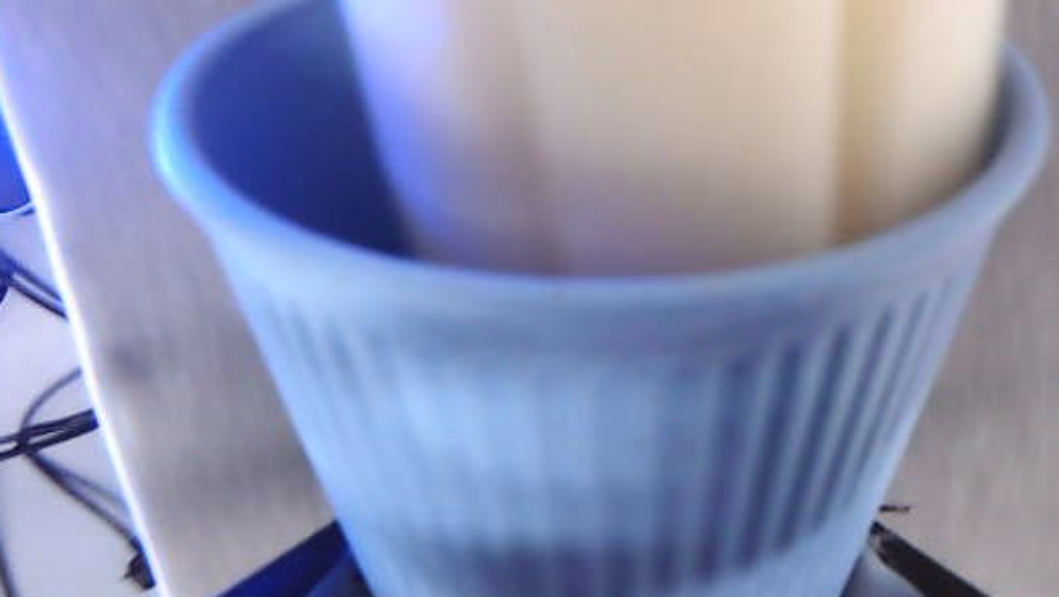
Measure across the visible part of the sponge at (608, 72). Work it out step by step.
Actual span ≈ 8.2 cm
Opposite edges: (362, 72), (997, 72)
Apparent span = 997 − 362 = 635 px
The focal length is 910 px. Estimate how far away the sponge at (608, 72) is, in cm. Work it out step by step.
Distance = focal length × actual span ÷ apparent span = 910 × 8.2 ÷ 635 = 11.8 cm
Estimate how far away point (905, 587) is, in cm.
9.5
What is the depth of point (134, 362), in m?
0.152
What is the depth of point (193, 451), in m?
0.162
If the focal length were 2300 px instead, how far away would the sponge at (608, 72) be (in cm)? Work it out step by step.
Distance = focal length × actual span ÷ apparent span = 2300 × 8.2 ÷ 635 = 29.7 cm
